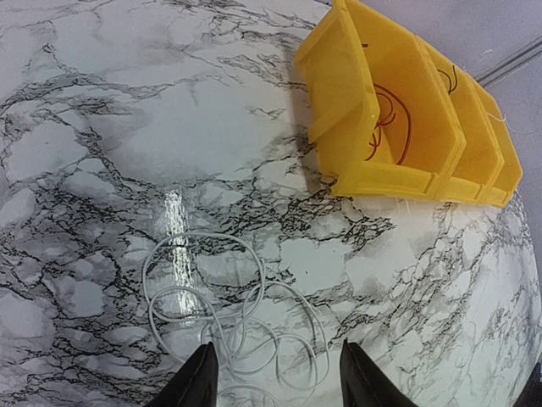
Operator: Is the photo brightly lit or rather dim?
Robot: Rather dim
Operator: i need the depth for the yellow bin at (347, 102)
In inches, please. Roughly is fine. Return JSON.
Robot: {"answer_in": 7}
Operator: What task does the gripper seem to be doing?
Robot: It seems to be getting ready to pick up the loose wire, perhaps to sort it into a bin.
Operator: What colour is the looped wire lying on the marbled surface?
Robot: White
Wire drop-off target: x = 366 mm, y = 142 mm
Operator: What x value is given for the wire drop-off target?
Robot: The x value given for the drop-off target is 366 mm.
